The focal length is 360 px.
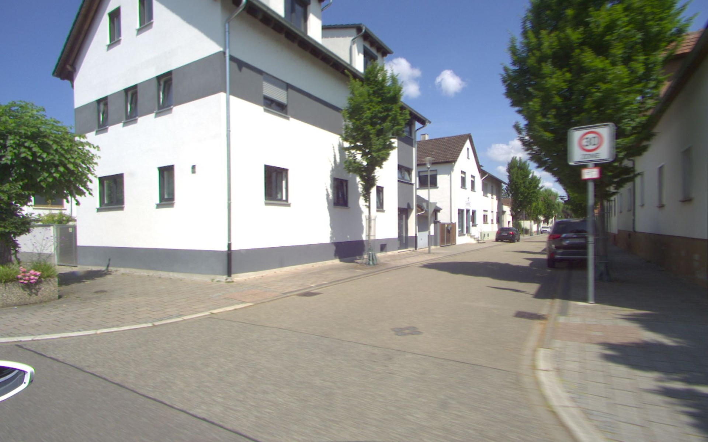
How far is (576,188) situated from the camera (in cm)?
875

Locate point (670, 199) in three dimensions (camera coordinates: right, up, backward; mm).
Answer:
(9188, 802, -10540)

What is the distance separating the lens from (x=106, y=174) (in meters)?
13.6

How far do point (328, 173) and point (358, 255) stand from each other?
3960mm

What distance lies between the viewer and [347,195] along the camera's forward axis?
15663mm

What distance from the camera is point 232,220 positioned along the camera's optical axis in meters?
10.3

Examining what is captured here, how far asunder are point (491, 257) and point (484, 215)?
23121mm

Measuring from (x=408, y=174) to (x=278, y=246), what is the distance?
480 inches

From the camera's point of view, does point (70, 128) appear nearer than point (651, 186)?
Yes

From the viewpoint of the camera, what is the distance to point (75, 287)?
33.1 ft

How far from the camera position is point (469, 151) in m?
33.0

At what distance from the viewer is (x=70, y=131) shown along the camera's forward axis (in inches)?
382

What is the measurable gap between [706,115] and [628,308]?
460 cm

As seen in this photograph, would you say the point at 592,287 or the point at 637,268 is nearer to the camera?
the point at 592,287

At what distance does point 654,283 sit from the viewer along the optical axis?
8522 mm

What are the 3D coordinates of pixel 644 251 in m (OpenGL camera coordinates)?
(12.15, -0.95, -15.16)

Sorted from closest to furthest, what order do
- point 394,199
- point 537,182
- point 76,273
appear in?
point 76,273, point 394,199, point 537,182

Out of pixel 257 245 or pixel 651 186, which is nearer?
pixel 257 245

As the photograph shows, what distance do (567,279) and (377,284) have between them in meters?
5.26

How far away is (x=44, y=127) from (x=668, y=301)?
1394 cm

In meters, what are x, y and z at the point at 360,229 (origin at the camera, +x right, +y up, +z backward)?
(0.27, -0.08, -16.45)

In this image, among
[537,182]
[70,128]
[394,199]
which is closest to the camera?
[70,128]

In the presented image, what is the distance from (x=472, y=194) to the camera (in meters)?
33.5
